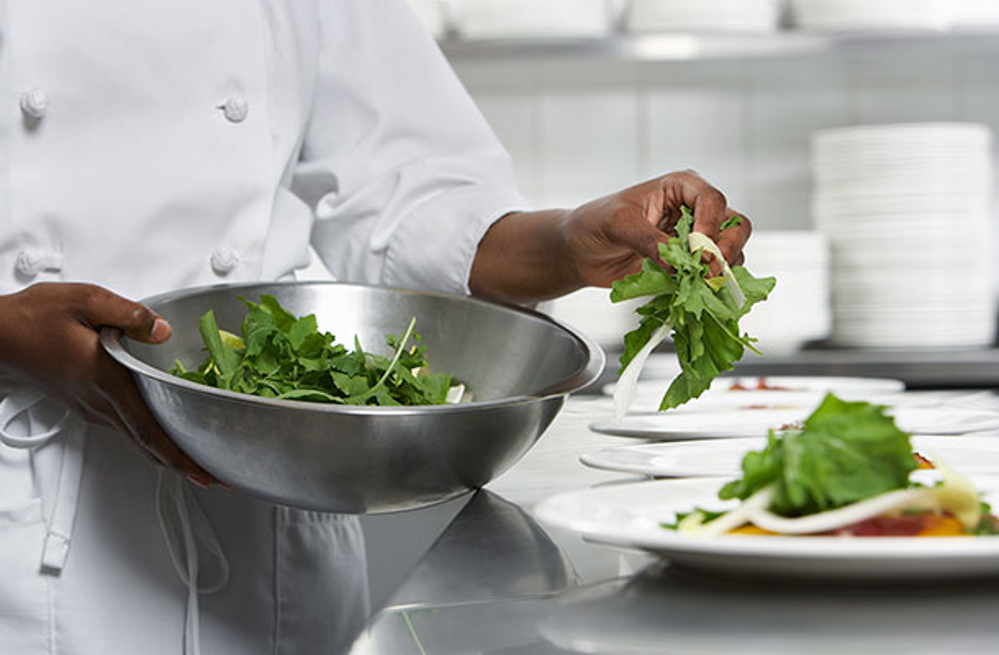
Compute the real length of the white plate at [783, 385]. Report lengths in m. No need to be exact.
About 0.3m.
